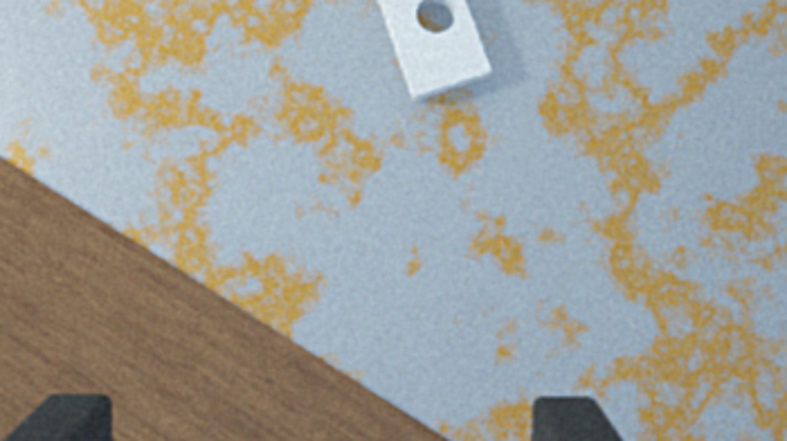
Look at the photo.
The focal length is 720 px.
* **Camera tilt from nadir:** 4 deg
